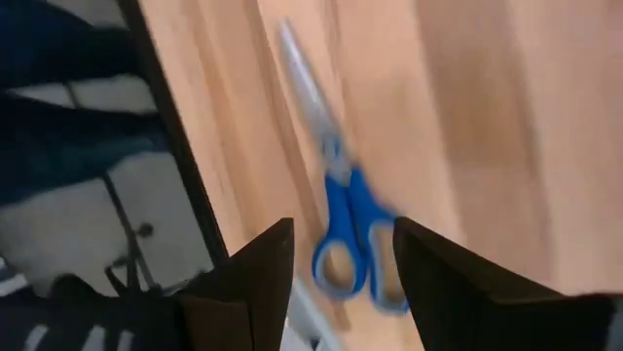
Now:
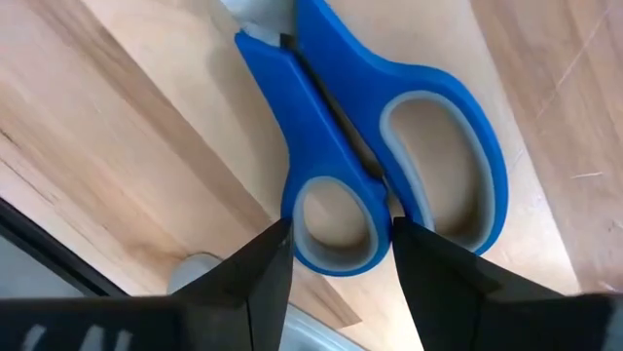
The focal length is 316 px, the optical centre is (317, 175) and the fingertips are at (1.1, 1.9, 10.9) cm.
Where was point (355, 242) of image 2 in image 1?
[345, 281]
